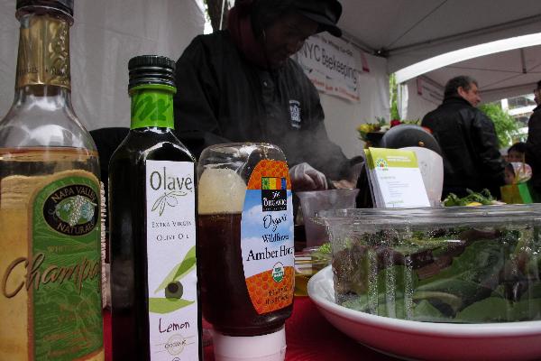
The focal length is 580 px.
Would a 0.09 m slot accommodate the information card on stand @ (395, 179) widthwise? Reply YES or NO.
NO
I want to know how far the information card on stand @ (395, 179) is from the camera. A rough figure will do. Reply in plain English.
Roughly 1.2 m.
